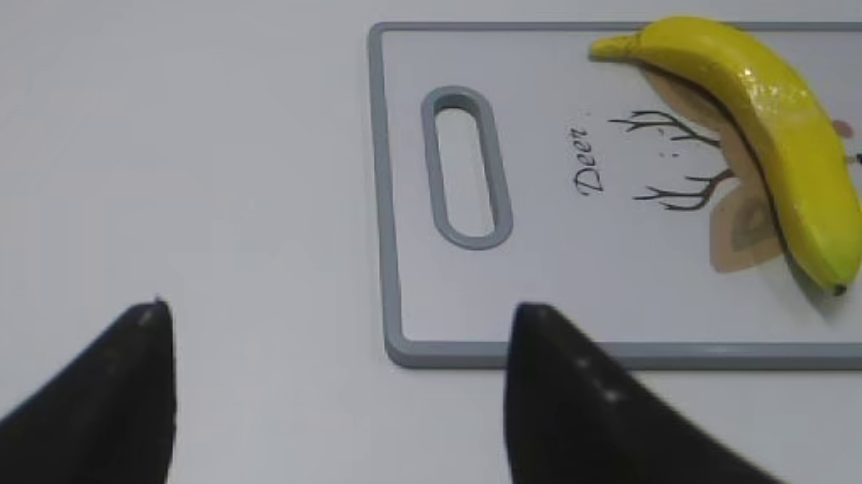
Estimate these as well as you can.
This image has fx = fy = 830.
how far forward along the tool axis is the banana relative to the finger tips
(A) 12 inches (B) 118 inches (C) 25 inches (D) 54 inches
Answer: A
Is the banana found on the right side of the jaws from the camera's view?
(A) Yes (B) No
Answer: A
